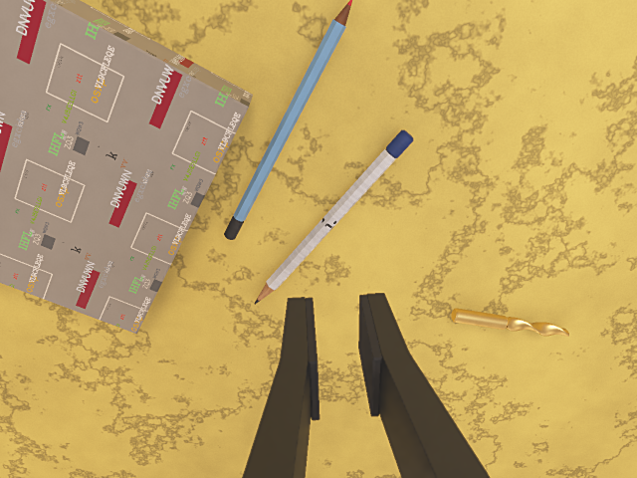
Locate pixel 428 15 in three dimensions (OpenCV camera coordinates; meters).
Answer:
(0.052, -0.105, 0.230)

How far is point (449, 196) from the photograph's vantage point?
27.6 cm

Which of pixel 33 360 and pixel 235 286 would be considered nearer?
pixel 235 286

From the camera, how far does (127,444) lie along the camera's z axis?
368 mm

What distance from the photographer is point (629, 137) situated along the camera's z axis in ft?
0.861

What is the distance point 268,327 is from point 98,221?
0.124 m

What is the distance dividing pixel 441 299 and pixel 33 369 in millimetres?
275

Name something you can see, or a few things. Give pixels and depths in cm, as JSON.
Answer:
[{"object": "pencil", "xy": [289, 120], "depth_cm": 24.5}, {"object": "box", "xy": [101, 156], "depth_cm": 23.1}]

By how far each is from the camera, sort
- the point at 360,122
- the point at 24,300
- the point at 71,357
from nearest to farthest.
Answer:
the point at 360,122 → the point at 24,300 → the point at 71,357

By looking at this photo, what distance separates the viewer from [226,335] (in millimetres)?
320

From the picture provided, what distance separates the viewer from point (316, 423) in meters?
0.364

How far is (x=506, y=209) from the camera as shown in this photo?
0.923 feet

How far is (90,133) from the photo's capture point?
8.89 inches

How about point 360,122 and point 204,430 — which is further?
point 204,430

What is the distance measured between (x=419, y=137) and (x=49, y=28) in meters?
0.178

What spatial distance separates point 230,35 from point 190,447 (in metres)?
0.297

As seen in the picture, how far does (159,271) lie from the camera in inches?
10.38

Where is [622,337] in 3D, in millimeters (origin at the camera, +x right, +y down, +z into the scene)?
(206, 67, 332)
